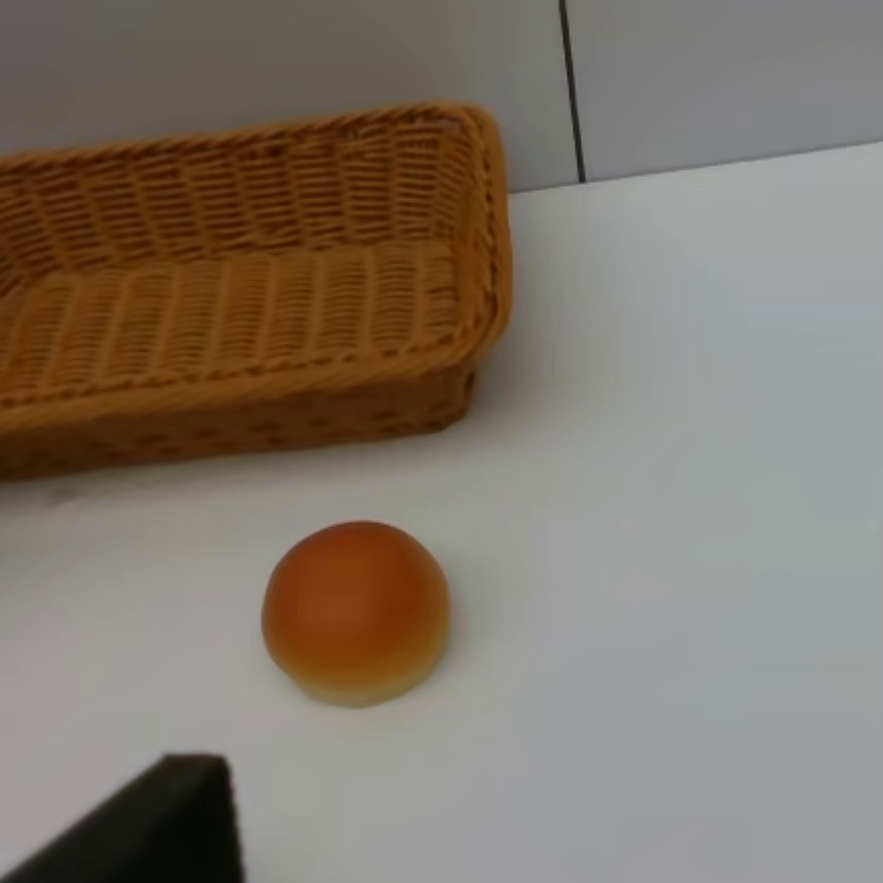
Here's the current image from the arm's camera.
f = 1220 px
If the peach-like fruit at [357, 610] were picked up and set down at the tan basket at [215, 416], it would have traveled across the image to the left.
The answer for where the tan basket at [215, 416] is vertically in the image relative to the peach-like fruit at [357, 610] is up.
